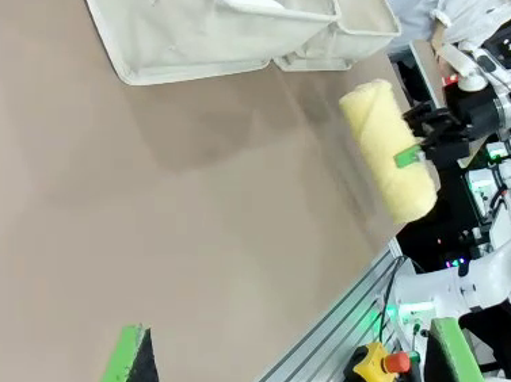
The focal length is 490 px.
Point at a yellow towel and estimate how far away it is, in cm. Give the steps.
Position in the image: (388, 152)
Edges: (365, 163), (418, 139)
Span in pixels = √((418 − 365)² + (163 − 139)²) = 58 px
True span ≈ 8.8 cm
Depth = focal length × true span ÷ span in pixels = 490 × 8.8 ÷ 58 = 74.3 cm
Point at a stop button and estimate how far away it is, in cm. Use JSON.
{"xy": [373, 367], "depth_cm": 82.6}
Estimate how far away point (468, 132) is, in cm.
66.9
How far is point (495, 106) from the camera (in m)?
0.65
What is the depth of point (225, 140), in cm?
54.7
